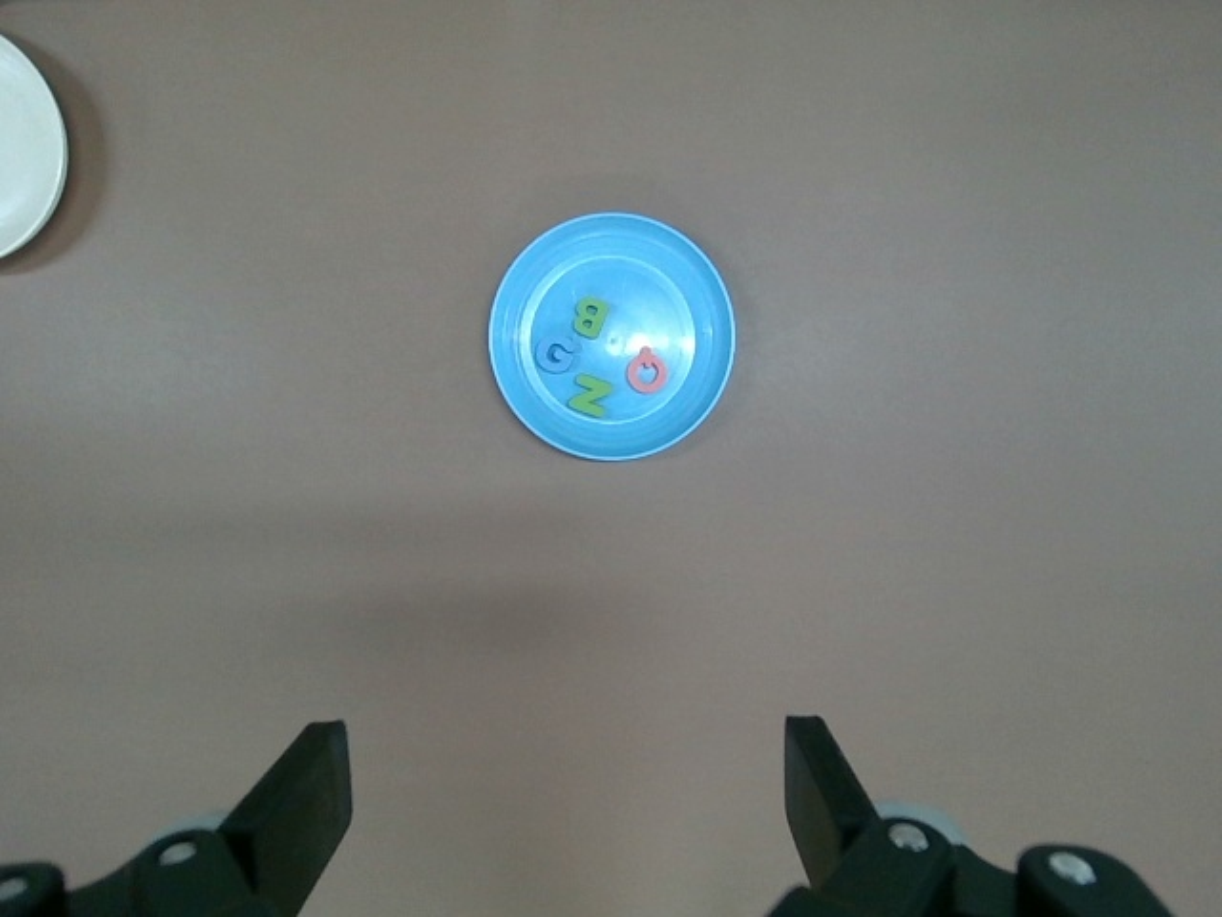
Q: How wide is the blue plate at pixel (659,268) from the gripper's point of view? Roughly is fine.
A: 20 cm.
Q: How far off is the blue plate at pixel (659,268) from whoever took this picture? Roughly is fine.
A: 60 cm.
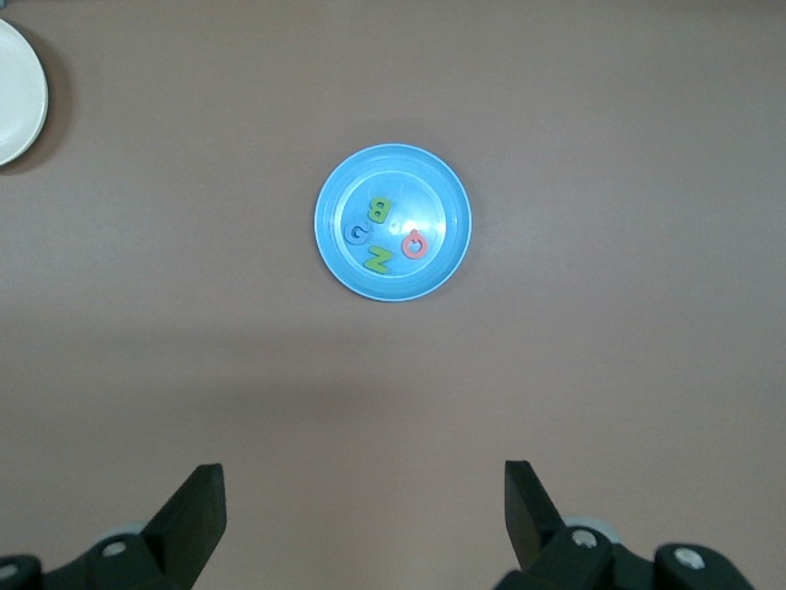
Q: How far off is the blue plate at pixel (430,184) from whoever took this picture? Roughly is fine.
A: 61 cm.
